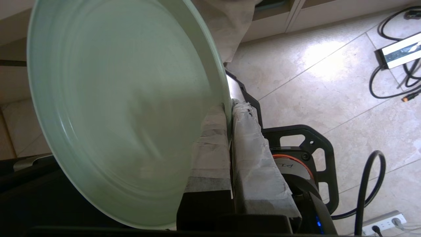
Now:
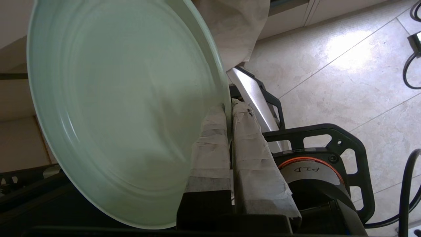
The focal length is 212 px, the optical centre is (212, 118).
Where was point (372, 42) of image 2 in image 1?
[344, 53]
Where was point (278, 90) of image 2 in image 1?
[257, 93]
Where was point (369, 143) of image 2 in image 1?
[338, 146]
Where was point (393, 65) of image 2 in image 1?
[361, 75]
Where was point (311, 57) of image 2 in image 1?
[290, 63]
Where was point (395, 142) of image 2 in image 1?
[360, 145]
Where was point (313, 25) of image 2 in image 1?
[293, 33]
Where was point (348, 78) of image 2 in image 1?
[322, 85]
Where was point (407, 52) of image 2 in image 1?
[373, 64]
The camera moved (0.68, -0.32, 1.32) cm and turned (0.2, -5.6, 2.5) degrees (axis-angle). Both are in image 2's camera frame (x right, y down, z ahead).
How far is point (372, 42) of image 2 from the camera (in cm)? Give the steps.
Match in image 1: (344, 53)
Lens distortion: small
With the camera's turn undone = (344, 53) rotated by (-0.2, 5.6, -2.5) degrees = (371, 43)
Parallax in x = 371 - 372 = -1 px, too small to triangulate
Estimated depth ≈ 93.3 cm
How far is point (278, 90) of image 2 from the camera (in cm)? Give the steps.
Match in image 1: (257, 93)
Lens distortion: small
With the camera's turn undone = (257, 93) rotated by (-0.2, 5.6, -2.5) degrees = (278, 91)
Parallax in y = 91 - 90 = 1 px, too small to triangulate
Estimated depth ≈ 110.3 cm
